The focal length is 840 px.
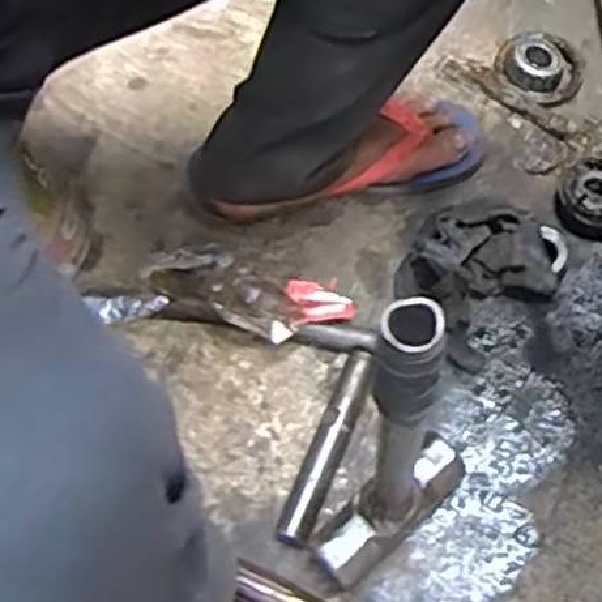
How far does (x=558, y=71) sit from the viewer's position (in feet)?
2.634

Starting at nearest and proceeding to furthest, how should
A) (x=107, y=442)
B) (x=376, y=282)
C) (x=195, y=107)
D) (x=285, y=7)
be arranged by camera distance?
(x=107, y=442)
(x=285, y=7)
(x=376, y=282)
(x=195, y=107)

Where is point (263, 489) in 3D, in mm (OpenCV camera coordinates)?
(-27, 148, 664)

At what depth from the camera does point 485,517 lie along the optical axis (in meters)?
0.635

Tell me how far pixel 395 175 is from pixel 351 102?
156mm

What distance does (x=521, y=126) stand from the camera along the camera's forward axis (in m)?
0.788

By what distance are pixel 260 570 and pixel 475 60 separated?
524 mm

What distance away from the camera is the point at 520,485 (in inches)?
25.33

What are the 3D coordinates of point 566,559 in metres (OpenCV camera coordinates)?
(0.203, 0.198, 0.614)

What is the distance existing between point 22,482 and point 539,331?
1.920 feet

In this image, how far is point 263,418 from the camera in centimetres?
69.2

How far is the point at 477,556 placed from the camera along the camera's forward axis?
2.045ft

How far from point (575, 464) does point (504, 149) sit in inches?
12.06

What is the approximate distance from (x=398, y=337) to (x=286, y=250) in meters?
0.418

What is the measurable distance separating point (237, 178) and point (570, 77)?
359 mm

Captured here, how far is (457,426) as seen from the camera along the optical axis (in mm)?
670

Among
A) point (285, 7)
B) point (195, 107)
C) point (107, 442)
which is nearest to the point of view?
point (107, 442)

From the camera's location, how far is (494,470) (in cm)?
65.1

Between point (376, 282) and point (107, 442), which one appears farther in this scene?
point (376, 282)

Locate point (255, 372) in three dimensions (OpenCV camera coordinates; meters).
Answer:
(-0.035, 0.060, 0.710)

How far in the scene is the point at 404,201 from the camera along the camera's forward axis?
769 millimetres

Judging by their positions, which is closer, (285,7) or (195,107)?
(285,7)
